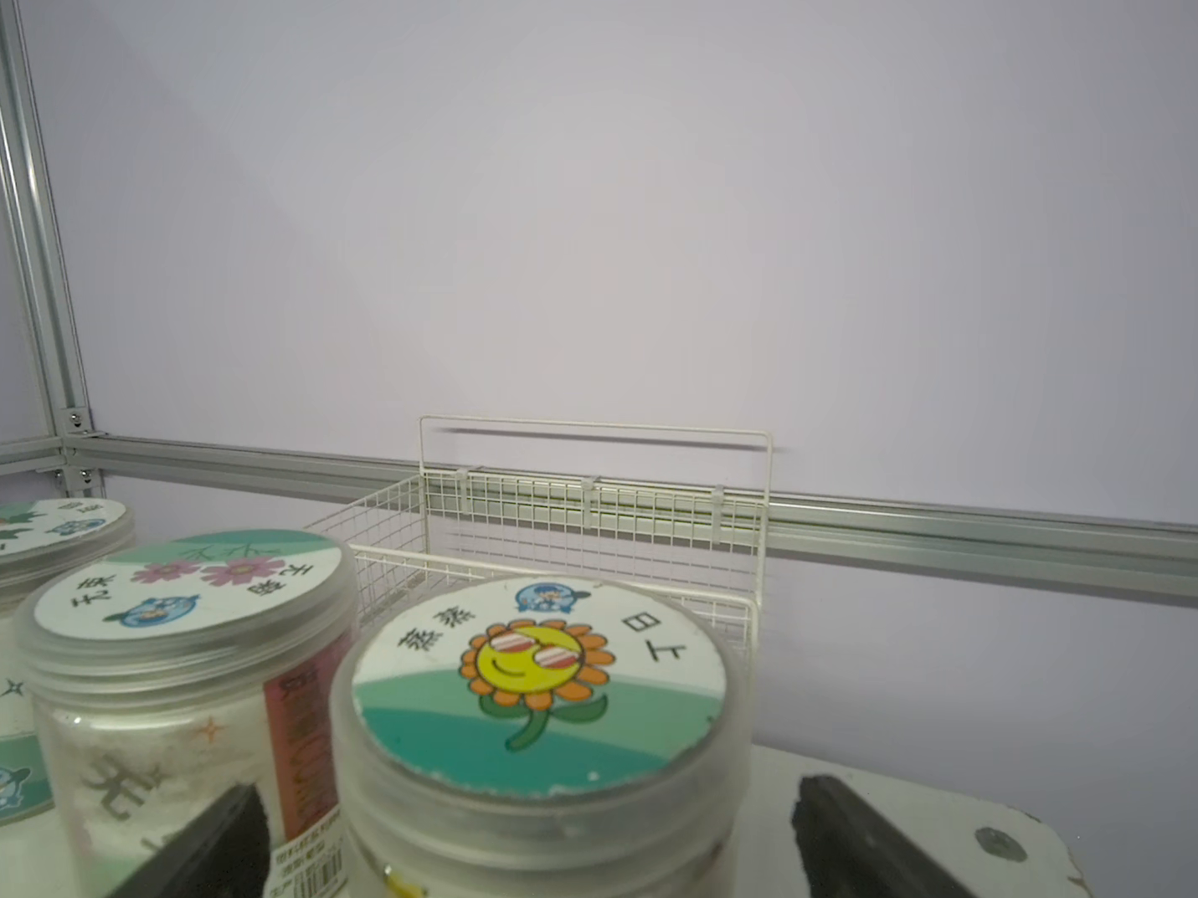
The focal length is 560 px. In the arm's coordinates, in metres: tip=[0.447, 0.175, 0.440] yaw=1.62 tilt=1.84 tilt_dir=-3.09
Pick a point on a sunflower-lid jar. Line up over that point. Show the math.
Sunflower-lid jar: pixel (538, 695)
Spot straight below the gripper: (531, 810)
Gap right in the picture ≈ 0.000 m
Gap up in the picture ≈ 0.010 m
Picture right, in the arm's axes = (cos(yaw), sin(yaw)) = (cos(1.62), sin(1.62)) = (-0.049, 0.999)
Picture up, in the arm's axes = (-sin(yaw), cos(yaw)) = (-0.999, -0.049)
Move = gap right × picture right + gap up × picture up = 0.000 × (-0.049, 0.999) + 0.010 × (-0.999, -0.049) = (-0.010, 0.000) m
New position = tip + move = (0.447, 0.175) + (-0.010, 0.000) = (0.437, 0.175) m
Distance to move = √((-0.010)² + 0.000²) = 0.010 m
Lined up to begin with (within 0.02 m)? 0.010 < 0.02, so yes
